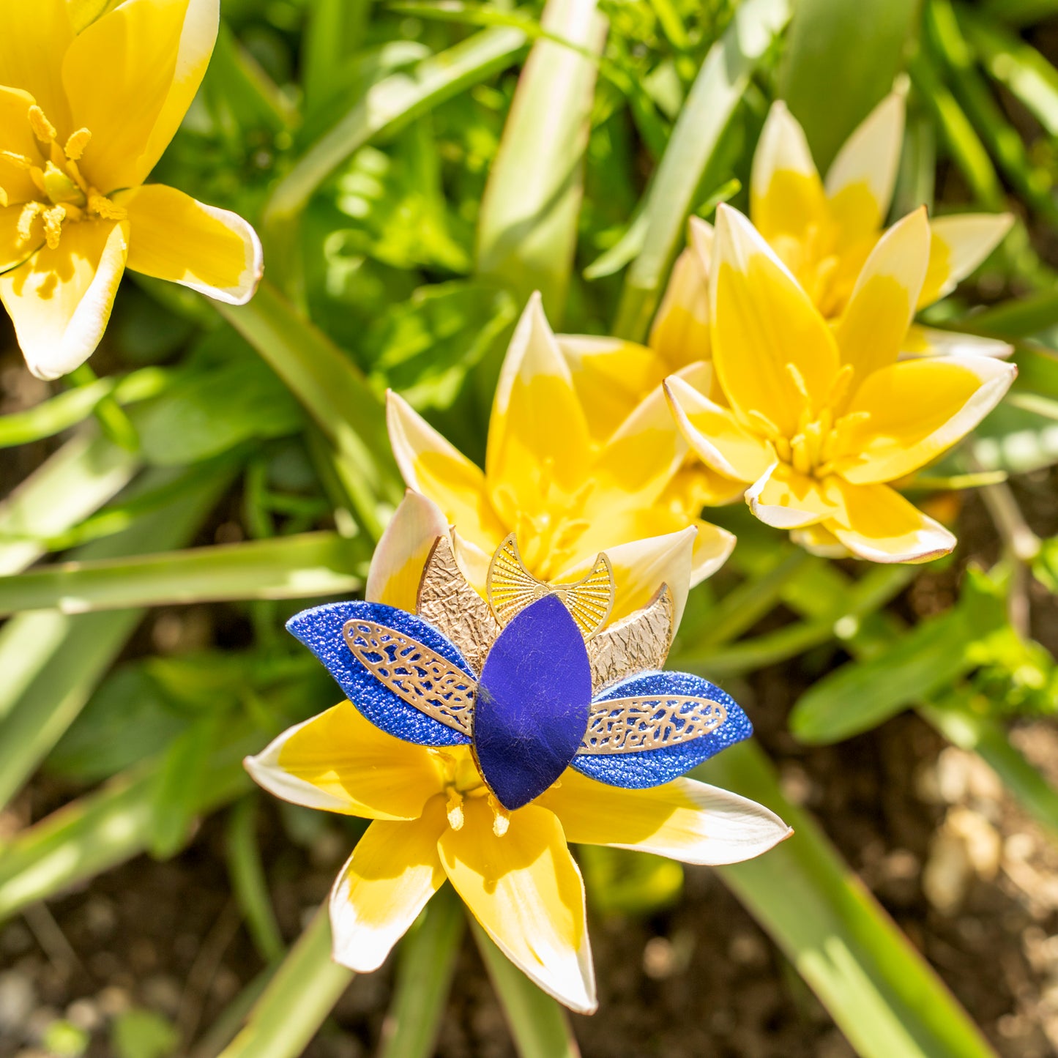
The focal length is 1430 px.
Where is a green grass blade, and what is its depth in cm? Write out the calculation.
Location: (375, 121)
Endpoints: (263, 230), (509, 26)
Size in the image = sqrt((509 - 263)**2 + (230 - 26)**2) = 320 px
Real size ~ 4.7 cm
Depth = focal length * real size / size in the image = 1430 * 4.7 / 320 = 21.0 cm
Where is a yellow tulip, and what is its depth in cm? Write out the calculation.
Location: (474, 827)
Endpoints: (283, 734), (749, 857)
Size in the image = sqrt((749 - 283)**2 + (857 - 734)**2) = 482 px
Real size ~ 5.5 cm
Depth = focal length * real size / size in the image = 1430 * 5.5 / 482 = 16.3 cm
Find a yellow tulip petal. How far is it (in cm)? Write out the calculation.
Location: (665, 819)
Endpoints: (537, 802), (788, 836)
Size in the image = sqrt((788 - 537)**2 + (836 - 802)**2) = 253 px
Real size ~ 2.9 cm
Depth = focal length * real size / size in the image = 1430 * 2.9 / 253 = 16.4 cm
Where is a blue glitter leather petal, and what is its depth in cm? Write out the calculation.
Location: (531, 701)
Endpoints: (510, 810), (554, 596)
Size in the image = sqrt((554 - 510)**2 + (810 - 596)**2) = 218 px
Real size ~ 2.4 cm
Depth = focal length * real size / size in the image = 1430 * 2.4 / 218 = 15.7 cm
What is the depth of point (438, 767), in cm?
16.9
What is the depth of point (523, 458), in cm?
18.8
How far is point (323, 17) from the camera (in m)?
0.24
